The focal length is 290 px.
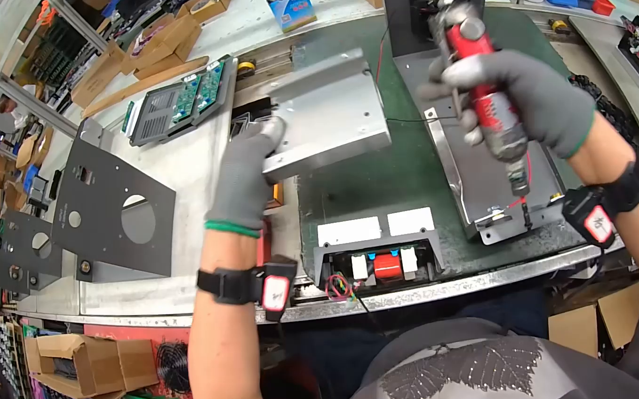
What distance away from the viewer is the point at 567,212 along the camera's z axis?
181 mm

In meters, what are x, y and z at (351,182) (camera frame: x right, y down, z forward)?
(0.050, -0.026, 0.444)

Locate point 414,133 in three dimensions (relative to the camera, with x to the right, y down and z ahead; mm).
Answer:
(150, -110, 441)

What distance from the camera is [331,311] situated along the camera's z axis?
389 mm

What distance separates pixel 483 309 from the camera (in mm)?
471

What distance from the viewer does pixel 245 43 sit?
68.7 cm

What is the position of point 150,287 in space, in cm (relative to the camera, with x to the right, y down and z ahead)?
(-36.3, 17.0, 51.2)

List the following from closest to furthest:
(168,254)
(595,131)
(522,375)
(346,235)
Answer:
(595,131)
(522,375)
(346,235)
(168,254)

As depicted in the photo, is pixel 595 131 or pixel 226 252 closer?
pixel 595 131

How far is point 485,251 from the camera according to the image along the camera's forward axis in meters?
0.352

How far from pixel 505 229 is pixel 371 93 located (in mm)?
222

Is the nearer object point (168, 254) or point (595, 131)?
point (595, 131)

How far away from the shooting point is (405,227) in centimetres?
28.8

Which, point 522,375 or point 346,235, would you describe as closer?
point 522,375

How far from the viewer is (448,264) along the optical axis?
0.364 m

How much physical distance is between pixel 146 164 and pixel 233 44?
1.289 ft

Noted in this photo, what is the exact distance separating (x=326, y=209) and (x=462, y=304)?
0.323m

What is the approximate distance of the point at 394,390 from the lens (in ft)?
0.730

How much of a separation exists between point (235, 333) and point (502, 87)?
33.1 centimetres

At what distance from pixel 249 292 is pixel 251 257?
0.122ft

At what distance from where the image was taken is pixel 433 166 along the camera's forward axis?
0.419 meters

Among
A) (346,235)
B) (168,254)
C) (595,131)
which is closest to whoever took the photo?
(595,131)

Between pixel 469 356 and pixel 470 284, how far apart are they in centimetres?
13.5
